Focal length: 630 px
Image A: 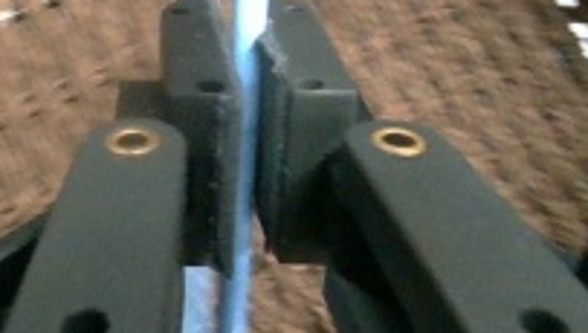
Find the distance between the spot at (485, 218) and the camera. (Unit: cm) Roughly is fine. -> about 7 cm
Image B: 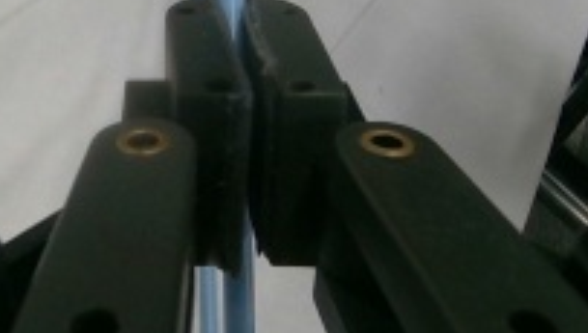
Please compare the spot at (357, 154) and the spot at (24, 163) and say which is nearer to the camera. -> the spot at (357, 154)
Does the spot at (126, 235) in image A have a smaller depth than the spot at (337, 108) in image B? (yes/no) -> yes
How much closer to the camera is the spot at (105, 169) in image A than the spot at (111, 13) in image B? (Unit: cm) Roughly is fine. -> 15 cm
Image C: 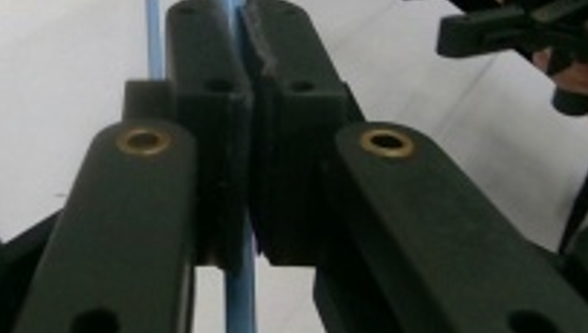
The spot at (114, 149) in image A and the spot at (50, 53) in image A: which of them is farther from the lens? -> the spot at (50, 53) in image A
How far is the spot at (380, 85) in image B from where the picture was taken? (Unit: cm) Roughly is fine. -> about 27 cm
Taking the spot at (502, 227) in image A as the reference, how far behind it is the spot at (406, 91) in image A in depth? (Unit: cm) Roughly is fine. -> about 14 cm
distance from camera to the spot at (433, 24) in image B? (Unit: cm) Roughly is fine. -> about 31 cm
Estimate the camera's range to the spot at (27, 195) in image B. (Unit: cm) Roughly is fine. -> about 18 cm
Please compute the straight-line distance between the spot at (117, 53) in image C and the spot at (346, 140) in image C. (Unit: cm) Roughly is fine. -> about 31 cm
